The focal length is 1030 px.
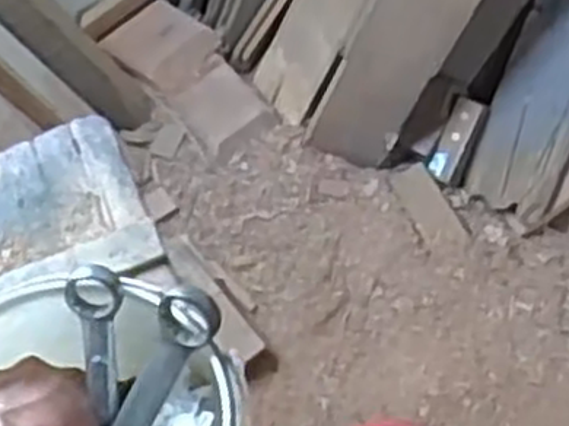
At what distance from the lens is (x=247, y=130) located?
1.464 metres

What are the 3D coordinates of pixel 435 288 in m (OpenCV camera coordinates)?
(0.206, 0.102, 1.400)

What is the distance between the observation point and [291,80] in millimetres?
1468

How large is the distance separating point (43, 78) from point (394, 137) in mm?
473

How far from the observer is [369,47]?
1.323 metres

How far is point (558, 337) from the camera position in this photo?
138.2 cm

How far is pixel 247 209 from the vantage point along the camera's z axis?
1.424 meters

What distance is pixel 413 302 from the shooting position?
1391mm

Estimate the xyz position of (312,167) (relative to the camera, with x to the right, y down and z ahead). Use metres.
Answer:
(0.040, -0.064, 1.433)

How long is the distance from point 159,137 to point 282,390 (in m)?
0.396

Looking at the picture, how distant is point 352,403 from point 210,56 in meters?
0.552

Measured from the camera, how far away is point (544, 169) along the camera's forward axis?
4.499ft

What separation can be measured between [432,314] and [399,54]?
13.83 inches

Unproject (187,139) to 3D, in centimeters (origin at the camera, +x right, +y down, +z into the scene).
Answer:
(-13.7, -10.5, 146.6)

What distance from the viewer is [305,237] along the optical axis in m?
1.400

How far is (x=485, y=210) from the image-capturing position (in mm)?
1439
